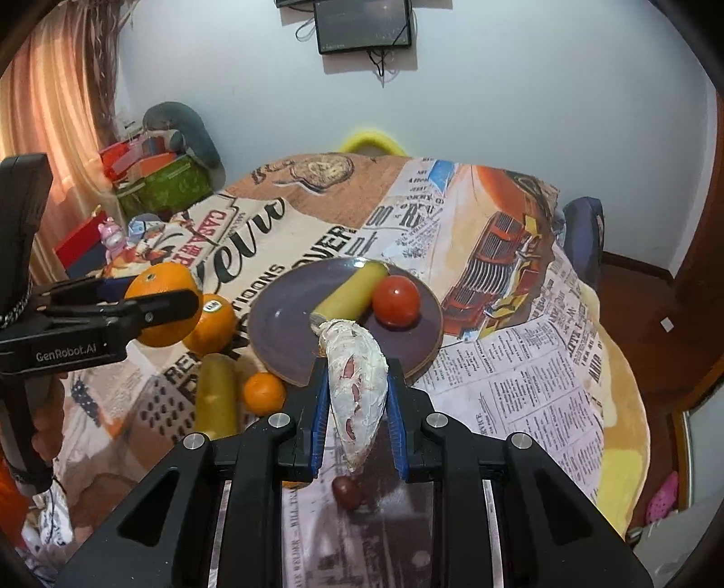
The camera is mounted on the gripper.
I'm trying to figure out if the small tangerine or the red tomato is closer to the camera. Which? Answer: the small tangerine
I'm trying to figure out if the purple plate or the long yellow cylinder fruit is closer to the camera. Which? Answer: the long yellow cylinder fruit
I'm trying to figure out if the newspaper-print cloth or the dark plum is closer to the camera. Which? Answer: the dark plum
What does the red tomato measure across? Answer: roughly 1.9 inches
